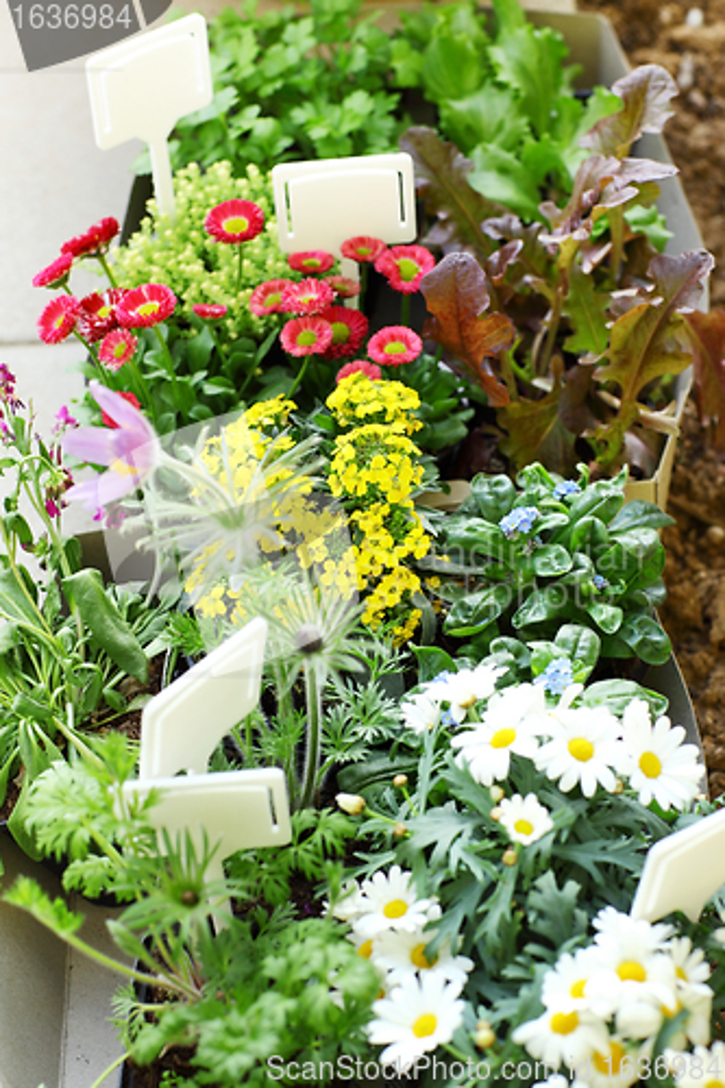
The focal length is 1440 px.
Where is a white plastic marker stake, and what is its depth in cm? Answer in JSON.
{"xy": [151, 92], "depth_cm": 72.5}
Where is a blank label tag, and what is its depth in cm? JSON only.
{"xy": [203, 706], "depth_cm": 52.9}
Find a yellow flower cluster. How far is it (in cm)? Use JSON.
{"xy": [379, 495], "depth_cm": 65.6}
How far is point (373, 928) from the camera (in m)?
0.540
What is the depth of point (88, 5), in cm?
92.9
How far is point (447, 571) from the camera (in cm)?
68.1
